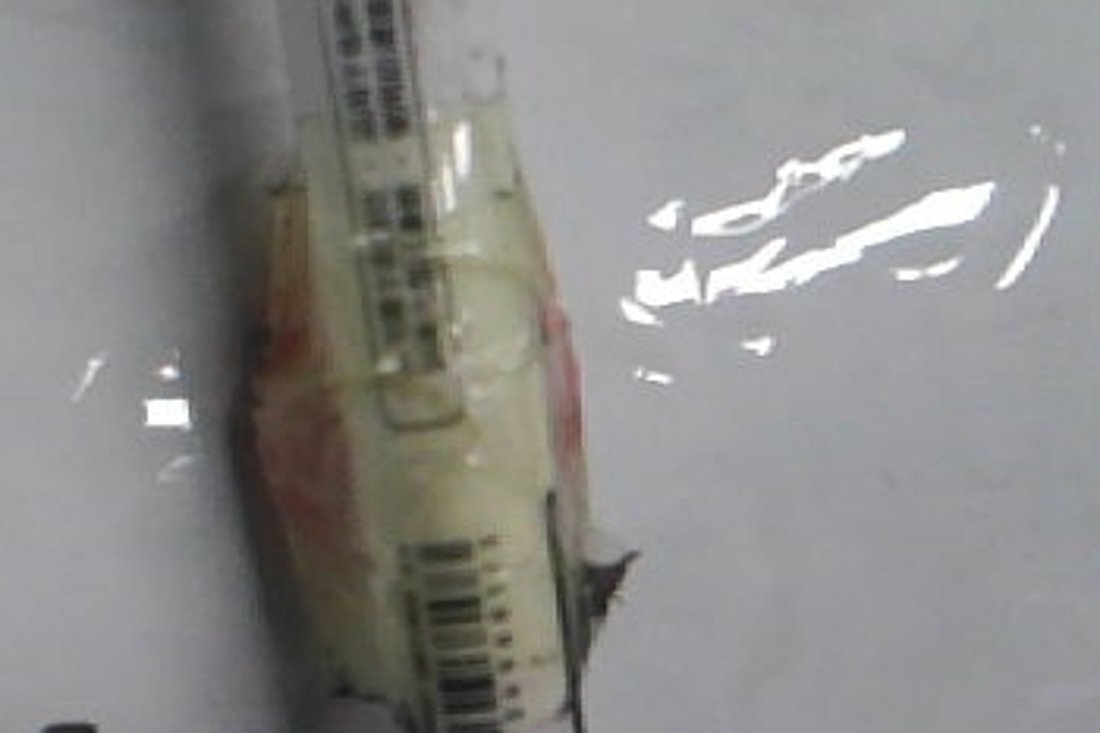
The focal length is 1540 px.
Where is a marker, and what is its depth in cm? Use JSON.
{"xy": [419, 401], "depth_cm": 11.4}
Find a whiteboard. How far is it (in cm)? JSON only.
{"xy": [947, 55], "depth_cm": 16.5}
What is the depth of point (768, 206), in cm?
15.7
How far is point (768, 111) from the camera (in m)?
0.16
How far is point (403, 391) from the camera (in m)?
0.11
